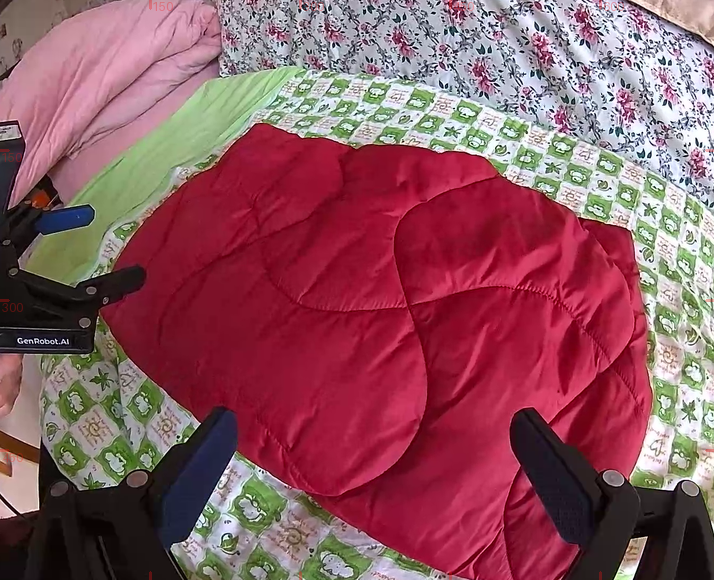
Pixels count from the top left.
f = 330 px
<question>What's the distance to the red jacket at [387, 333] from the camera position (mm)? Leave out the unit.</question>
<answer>179</answer>
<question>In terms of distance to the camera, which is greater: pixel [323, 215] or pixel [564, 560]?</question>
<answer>pixel [323, 215]</answer>
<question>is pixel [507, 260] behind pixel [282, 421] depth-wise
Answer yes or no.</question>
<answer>Yes.</answer>
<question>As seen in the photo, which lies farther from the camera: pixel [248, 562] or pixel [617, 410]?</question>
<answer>pixel [248, 562]</answer>
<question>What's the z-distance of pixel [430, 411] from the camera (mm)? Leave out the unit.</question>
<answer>157</answer>
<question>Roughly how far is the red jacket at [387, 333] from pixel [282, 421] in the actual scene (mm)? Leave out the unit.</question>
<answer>77</answer>
